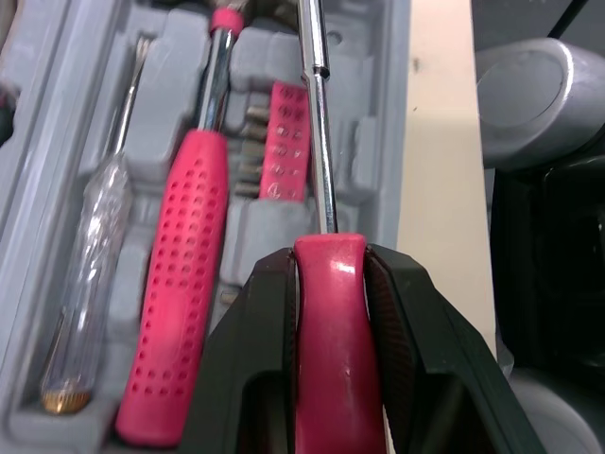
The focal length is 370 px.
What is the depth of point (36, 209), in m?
0.120
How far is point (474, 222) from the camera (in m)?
0.166
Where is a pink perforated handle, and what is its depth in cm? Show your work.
Location: (156, 399)
Edge pixels: (148, 282), (211, 295)
Size in the image = √((211 − 148)² + (295 − 282)²) = 64 px
Real size ≈ 2.1 cm
Depth = focal length × real size / size in the image = 370 × 2.1 / 64 = 12.1 cm
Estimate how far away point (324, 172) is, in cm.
11.3
